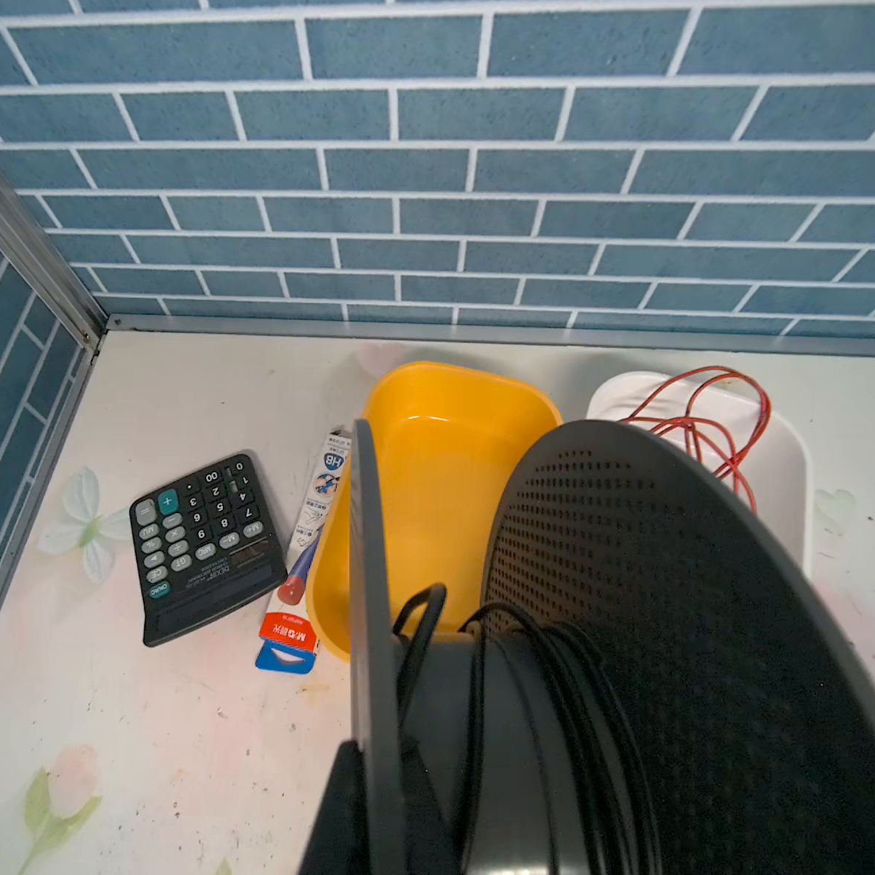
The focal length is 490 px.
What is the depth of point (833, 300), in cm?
47.5
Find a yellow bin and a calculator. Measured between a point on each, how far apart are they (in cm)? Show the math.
Yellow bin: pixel (458, 422), depth ≈ 47.2 cm
Calculator: pixel (203, 530), depth ≈ 43.3 cm
Gap across the image ≈ 24.7 cm
Depth gap = 47.2 − 43.3 = 3.9 cm
Straight-line distance = √(gap across the image² + depth gap²) = √(24.7² + 3.9²) = 25.0 cm
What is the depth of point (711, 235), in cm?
43.1
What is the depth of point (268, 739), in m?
0.381
